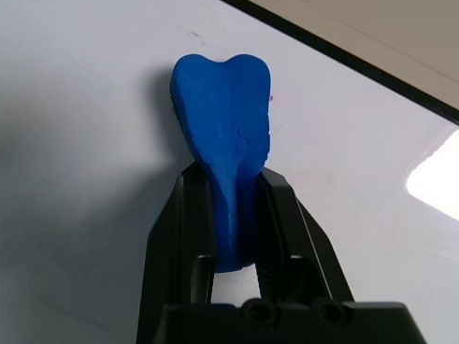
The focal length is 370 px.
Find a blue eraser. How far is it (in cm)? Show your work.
Location: (222, 129)
Endpoints: (220, 62), (220, 272)
Span in the image = 272 - 62 = 210 px
Actual span ~ 7.3 cm
Distance from the camera = focal length * actual span / span in the image = 370 * 7.3 / 210 = 12.9 cm
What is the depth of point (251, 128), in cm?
12.7
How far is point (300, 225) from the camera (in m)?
0.095
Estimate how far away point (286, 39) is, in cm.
17.6
